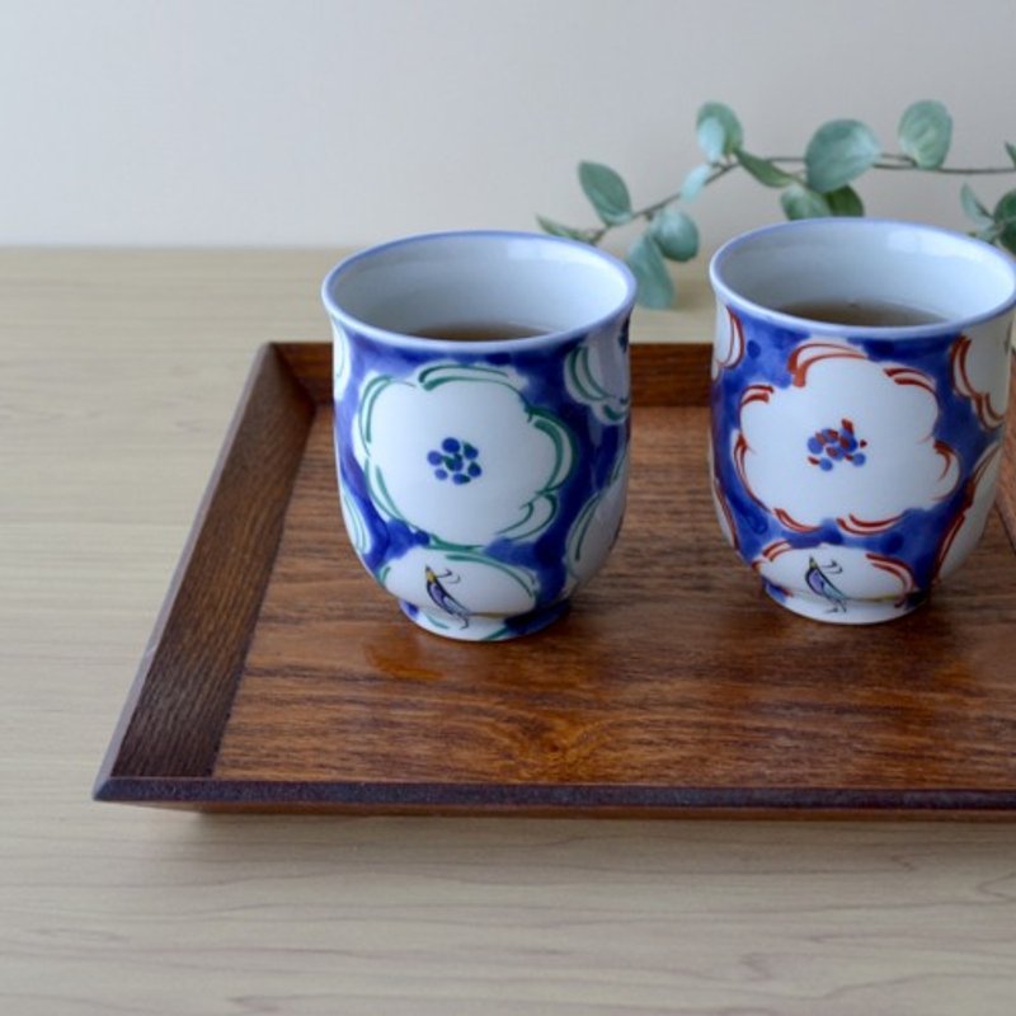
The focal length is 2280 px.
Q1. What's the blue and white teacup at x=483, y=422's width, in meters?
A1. 0.068 meters

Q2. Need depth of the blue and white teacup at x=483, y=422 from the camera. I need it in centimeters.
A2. 51.7 centimeters

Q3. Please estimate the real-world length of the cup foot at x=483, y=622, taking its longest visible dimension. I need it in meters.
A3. 0.037 meters

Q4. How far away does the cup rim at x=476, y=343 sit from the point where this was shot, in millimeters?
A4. 507 millimeters

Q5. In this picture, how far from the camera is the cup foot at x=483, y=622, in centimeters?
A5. 56.0 centimeters

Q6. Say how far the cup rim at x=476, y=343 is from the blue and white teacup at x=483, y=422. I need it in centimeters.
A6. 2.0 centimeters

